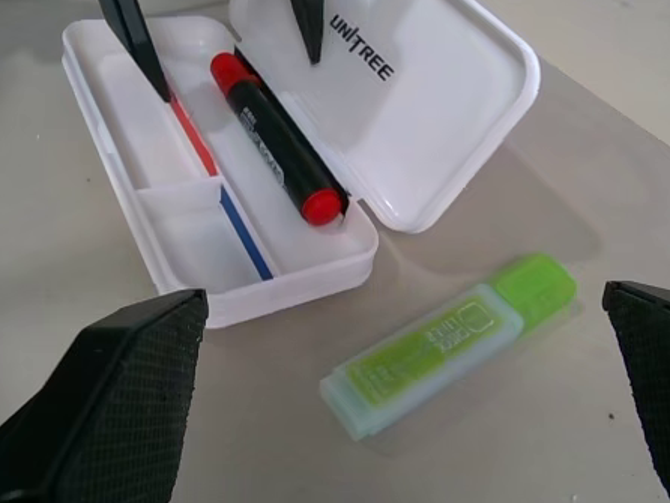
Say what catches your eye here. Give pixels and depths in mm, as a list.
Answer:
- highlighter (445,347): 208 mm

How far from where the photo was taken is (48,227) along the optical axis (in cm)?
24.9

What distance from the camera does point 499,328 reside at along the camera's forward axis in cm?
21.8

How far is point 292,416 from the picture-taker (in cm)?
20.2

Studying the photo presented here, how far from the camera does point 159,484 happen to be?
0.079m

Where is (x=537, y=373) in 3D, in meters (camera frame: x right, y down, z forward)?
(0.078, 0.047, 0.223)

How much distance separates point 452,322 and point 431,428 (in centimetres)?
3.9

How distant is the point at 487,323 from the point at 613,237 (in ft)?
0.346

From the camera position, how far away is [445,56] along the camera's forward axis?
0.746ft

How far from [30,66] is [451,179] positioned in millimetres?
243

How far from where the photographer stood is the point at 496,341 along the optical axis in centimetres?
21.6

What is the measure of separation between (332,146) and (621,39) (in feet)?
0.956

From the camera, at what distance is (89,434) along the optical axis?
0.061m

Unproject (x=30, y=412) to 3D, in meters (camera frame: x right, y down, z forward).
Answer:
(-0.032, 0.017, 0.063)

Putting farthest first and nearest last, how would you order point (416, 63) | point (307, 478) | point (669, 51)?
point (669, 51)
point (416, 63)
point (307, 478)

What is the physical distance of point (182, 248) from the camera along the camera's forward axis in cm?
24.5

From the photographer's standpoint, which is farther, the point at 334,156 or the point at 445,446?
the point at 334,156

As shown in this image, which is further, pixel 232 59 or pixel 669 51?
pixel 669 51
